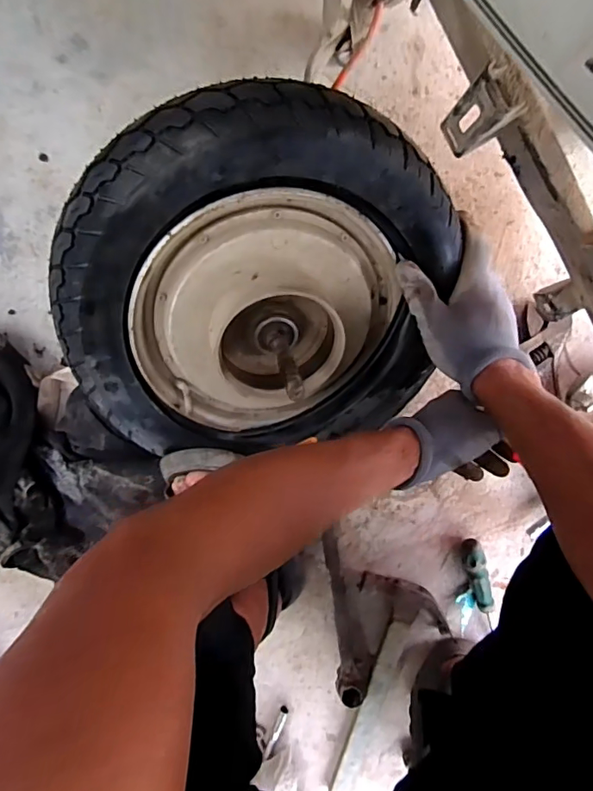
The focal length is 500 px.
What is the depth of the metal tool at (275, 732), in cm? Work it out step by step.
Edges: (286, 706), (265, 760)
Real span across the line of sight ≈ 7.8 cm
Span in the image = √((286 - 265)² + (760 - 706)²) = 58 px
Depth = focal length × real span / span in the image = 500 × 7.8 / 58 = 67.2 cm
